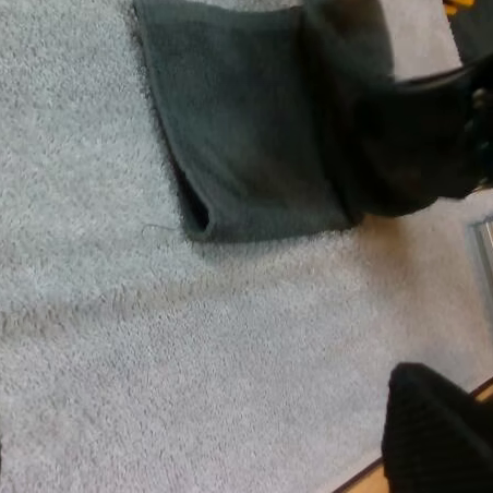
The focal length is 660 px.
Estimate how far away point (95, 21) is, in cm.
34.5
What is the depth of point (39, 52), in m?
0.318
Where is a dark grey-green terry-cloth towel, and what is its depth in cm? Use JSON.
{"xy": [236, 106], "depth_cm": 40.0}
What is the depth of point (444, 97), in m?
0.351
